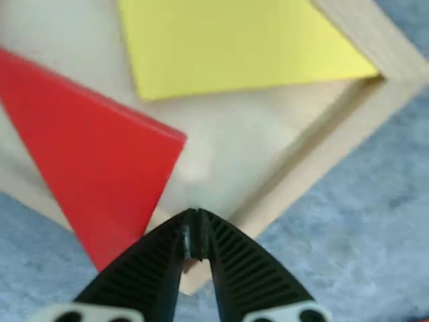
Query: How much distance separates the camera from the yellow triangle @ column 228, row 46 (inches)? Leave out the unit.
Result: 4
Query: I want to know how far the yellow triangle @ column 228, row 46 is from the point at column 410, row 150. Give it in inches. Leave out the unit.
Result: 3
Query: Is the red triangle @ column 100, row 167 in excess of 2 inches from the lens?
Result: Yes.
Query: Report the depth value at the point at column 410, row 150. Give it in inches. Leave out the unit.
Result: 4
